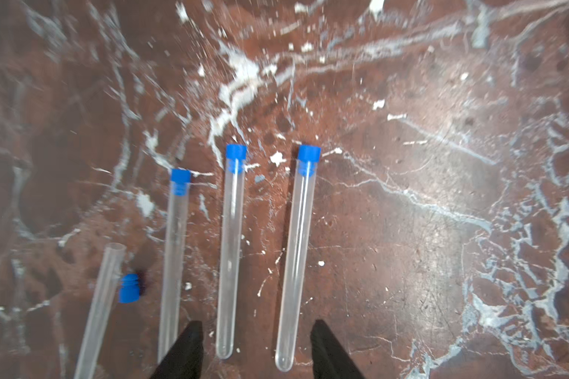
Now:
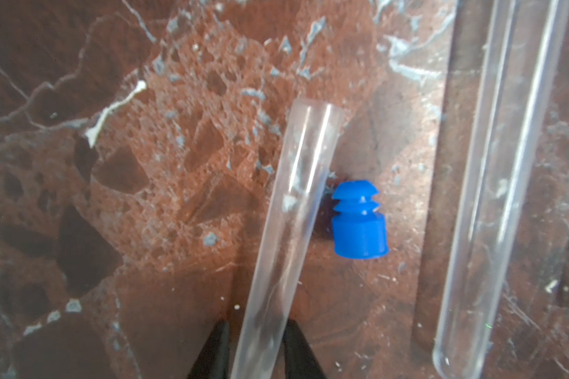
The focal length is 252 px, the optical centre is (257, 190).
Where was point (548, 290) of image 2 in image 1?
[210, 335]
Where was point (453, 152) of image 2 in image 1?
[168, 268]
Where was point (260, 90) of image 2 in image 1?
[109, 237]
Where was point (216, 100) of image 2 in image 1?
[97, 237]
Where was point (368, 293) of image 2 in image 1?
[142, 320]
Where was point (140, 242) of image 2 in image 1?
[69, 282]
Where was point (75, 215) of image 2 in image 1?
[52, 268]
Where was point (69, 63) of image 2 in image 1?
[59, 220]
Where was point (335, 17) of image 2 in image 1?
[131, 218]
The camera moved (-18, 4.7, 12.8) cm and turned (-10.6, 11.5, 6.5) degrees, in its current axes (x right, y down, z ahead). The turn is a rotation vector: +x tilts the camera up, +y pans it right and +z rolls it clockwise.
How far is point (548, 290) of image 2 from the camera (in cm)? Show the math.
Match in image 1: (210, 335)
Lens distortion: small, but non-square pixels can throw off triangulation
Depth by eye ≈ 9.2 cm
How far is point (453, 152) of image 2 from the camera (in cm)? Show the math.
Match in image 1: (168, 268)
Lens distortion: small
With the camera's turn undone = (168, 268) rotated by (10.6, -11.5, -6.5) degrees = (119, 237)
Parallax in x = 119 - 453 = -334 px
Pixels from centre = 119 - 257 = -138 px
Depth = (focal length * move right - pixels from centre * move ahead) / parallax = (252 * (-18) - (-138) * 12.8) / (-334) = (-4536 - (-1766.4)) / (-334) = -2769.6 / (-334) = 8.3 cm
